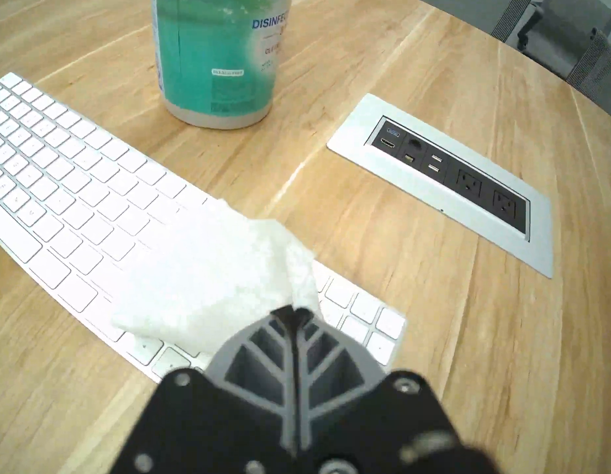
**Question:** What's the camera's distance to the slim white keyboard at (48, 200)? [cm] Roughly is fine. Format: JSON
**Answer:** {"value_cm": 19}

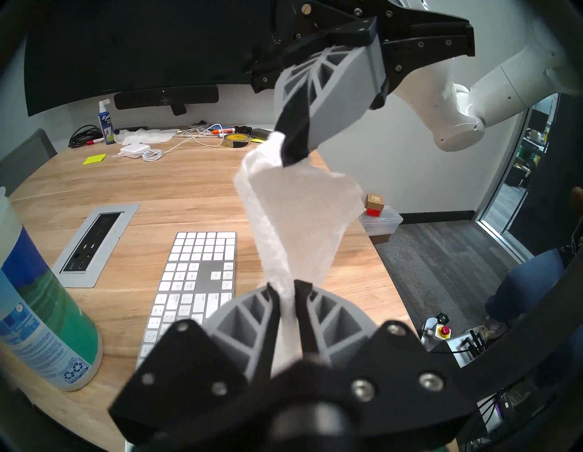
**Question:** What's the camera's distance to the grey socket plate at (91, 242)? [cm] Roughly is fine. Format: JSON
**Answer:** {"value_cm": 38}

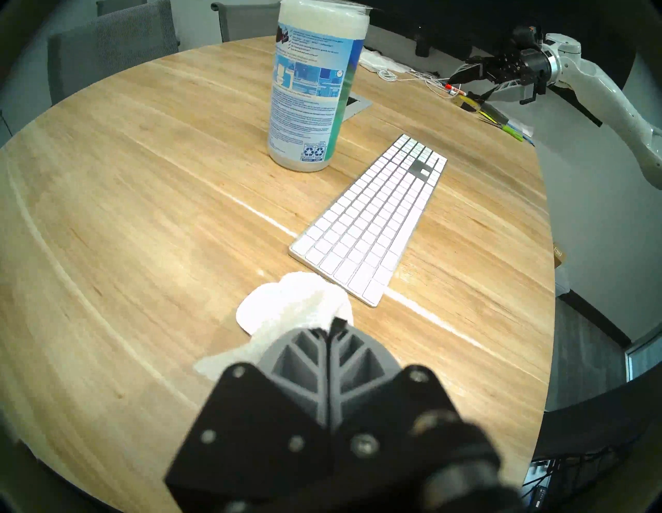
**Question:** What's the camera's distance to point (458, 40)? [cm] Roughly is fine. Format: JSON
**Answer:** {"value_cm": 83}

